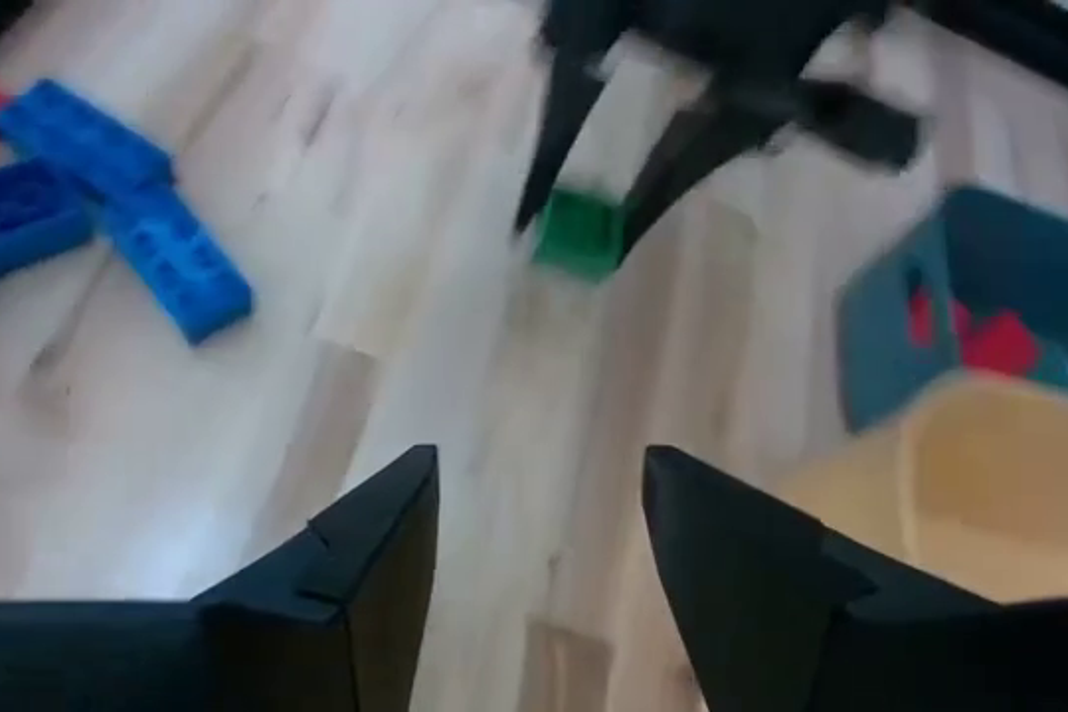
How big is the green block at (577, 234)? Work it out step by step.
Actual size ≈ 3.5 cm
Edges: (541, 227), (622, 243)
Size in pixels = sqrt((622 - 541)^2 + (243 - 227)^2) = 83 px
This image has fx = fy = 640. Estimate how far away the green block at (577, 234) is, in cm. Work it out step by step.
Distance = focal length * actual size / size in pixels = 640 * 3.5 / 83 = 27.0 cm
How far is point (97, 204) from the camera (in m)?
0.270
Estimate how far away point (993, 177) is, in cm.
47.6
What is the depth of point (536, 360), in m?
0.311
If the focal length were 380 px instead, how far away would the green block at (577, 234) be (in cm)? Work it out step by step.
Distance = focal length * actual size / size in pixels = 380 * 3.5 / 83 = 16.0 cm
